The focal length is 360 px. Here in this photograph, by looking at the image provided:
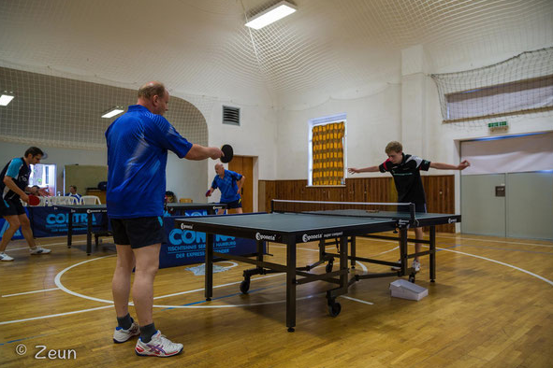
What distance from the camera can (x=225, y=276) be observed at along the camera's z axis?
4908 millimetres

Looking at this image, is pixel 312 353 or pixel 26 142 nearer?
pixel 312 353

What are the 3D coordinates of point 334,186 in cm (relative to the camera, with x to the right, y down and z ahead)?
(205, 8, 1278)

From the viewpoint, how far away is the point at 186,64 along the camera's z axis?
11.8 meters

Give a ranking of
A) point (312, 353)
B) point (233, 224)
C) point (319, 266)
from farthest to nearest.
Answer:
point (319, 266), point (233, 224), point (312, 353)

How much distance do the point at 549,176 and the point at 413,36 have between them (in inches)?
196

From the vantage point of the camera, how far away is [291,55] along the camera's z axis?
38.8 ft

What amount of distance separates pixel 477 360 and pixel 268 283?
102 inches

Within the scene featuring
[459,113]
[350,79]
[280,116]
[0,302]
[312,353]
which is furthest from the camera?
[280,116]

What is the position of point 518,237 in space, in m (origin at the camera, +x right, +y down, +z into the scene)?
(6.19, 1.38, 9.25)

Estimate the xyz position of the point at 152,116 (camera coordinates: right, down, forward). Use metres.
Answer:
(-0.85, -0.46, 2.49)

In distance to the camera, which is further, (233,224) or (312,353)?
(233,224)

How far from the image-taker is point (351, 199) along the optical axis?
12.3 metres

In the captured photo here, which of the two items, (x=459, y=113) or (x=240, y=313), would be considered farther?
(x=459, y=113)

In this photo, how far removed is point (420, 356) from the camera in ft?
8.03

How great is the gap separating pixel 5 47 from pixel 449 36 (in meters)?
11.5

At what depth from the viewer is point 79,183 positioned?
17.3 meters

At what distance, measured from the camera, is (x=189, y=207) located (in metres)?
7.31

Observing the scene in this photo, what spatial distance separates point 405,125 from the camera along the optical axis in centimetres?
1056

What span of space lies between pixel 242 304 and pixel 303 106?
433 inches

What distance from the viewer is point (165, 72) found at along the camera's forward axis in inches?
459

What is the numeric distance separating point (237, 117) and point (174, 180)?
18.6 ft

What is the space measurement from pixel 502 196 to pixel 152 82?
385 inches
